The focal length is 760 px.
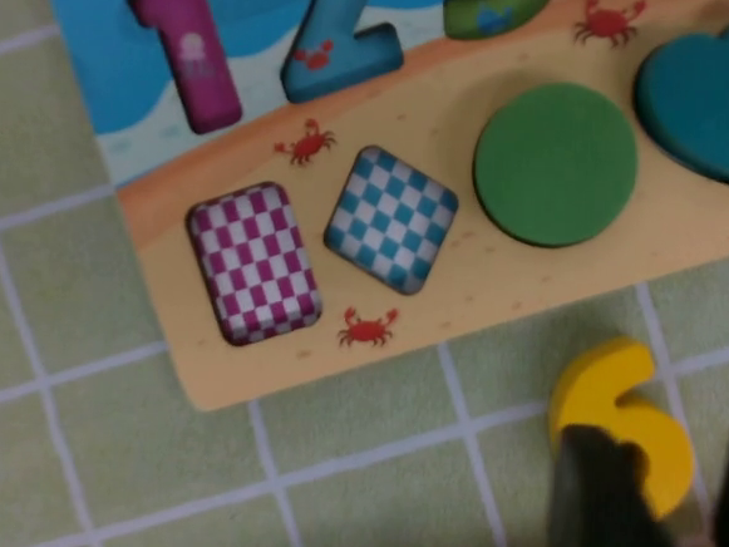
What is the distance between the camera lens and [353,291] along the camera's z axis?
20.4 cm

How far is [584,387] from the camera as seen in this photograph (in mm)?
195

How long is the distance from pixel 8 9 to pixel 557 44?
0.492 feet

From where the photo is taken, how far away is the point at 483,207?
0.646 ft

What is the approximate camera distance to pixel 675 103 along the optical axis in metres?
0.191

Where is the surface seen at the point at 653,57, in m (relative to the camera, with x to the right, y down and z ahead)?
(0.072, -0.054, 0.193)

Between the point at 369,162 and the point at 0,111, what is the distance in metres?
0.104

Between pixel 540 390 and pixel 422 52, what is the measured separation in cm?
9.5

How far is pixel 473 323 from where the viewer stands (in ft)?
0.667

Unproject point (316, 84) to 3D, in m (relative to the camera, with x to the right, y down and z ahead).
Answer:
(-0.013, -0.050, 0.205)

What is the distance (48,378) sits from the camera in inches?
8.43

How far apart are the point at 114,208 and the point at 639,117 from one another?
0.465 feet

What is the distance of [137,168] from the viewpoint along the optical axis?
0.685ft

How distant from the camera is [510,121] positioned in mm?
194

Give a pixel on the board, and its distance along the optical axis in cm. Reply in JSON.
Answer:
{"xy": [513, 281], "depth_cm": 20.1}
